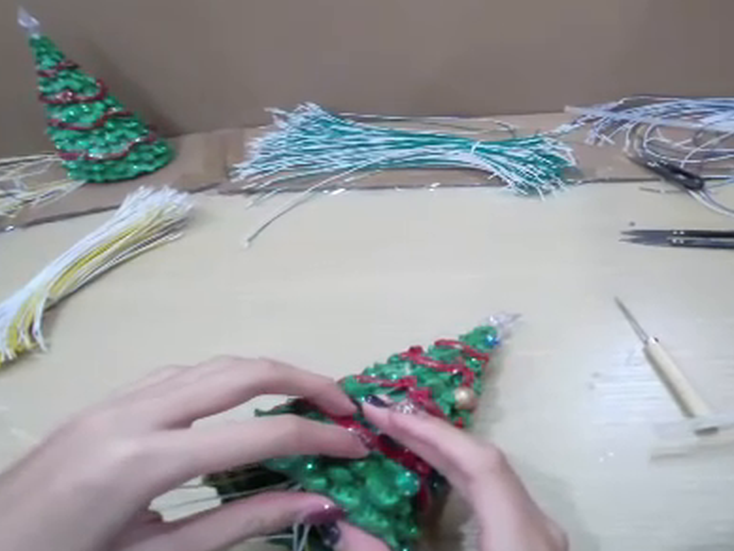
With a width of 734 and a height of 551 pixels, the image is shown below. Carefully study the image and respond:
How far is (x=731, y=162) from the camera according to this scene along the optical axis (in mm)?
458

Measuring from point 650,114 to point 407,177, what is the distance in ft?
0.869

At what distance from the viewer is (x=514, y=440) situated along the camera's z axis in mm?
305

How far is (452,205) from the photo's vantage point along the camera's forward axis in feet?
1.629

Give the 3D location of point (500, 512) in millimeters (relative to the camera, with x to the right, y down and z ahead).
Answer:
(44, 101, 190)

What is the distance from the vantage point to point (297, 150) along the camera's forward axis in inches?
24.07

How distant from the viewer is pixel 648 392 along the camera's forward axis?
30.3cm

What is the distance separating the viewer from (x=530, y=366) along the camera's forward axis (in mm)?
339

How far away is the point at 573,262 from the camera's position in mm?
403

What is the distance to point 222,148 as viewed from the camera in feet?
2.233

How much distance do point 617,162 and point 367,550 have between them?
0.441m

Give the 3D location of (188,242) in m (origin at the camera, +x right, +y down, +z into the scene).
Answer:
(-0.144, -0.038, 0.538)

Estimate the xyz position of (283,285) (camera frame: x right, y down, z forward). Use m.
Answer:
(-0.057, 0.008, 0.455)

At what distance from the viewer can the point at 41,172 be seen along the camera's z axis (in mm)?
692

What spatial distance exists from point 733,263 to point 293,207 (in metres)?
0.369
